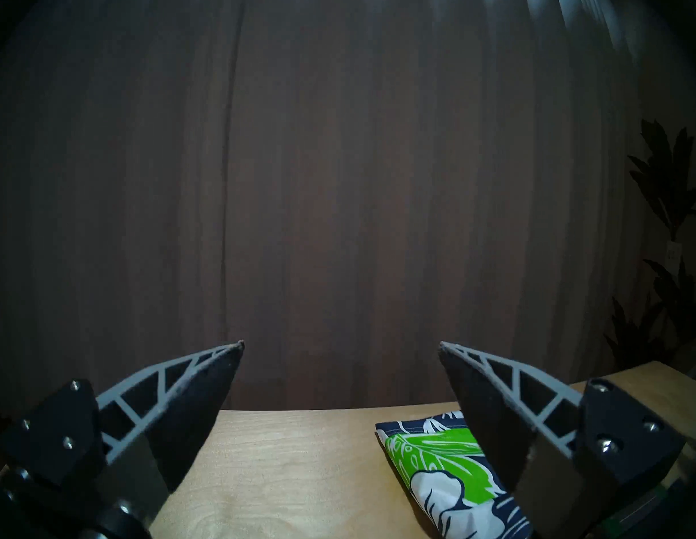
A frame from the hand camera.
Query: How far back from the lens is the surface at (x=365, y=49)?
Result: 0.789 m
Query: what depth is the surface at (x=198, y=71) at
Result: 0.713 m
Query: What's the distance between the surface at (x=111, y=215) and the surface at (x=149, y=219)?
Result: 0.124 m
